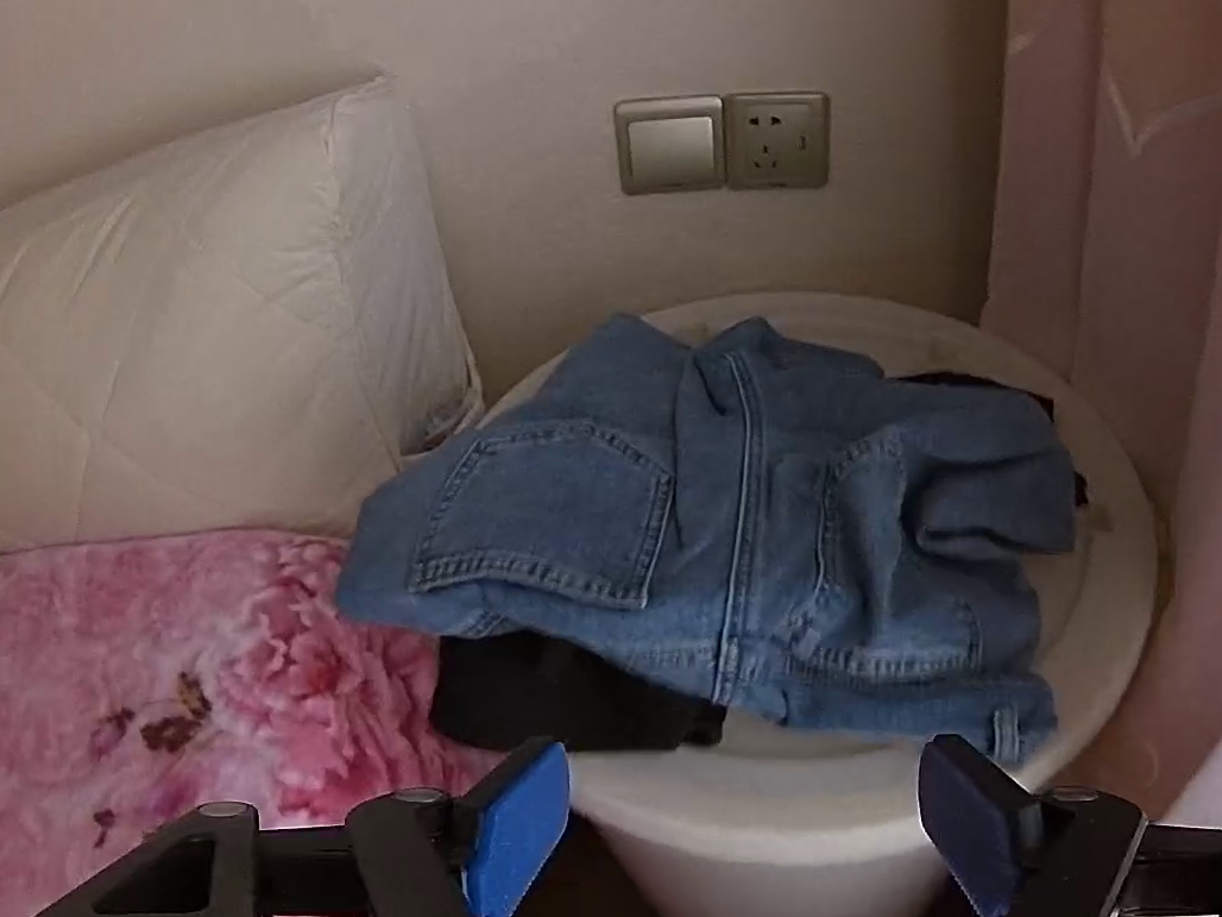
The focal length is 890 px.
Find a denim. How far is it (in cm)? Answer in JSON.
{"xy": [773, 528], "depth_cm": 45.0}
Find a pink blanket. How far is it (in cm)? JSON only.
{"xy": [139, 684], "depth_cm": 53.1}
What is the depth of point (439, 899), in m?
0.072
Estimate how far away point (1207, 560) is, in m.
0.461
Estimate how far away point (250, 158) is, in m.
0.535
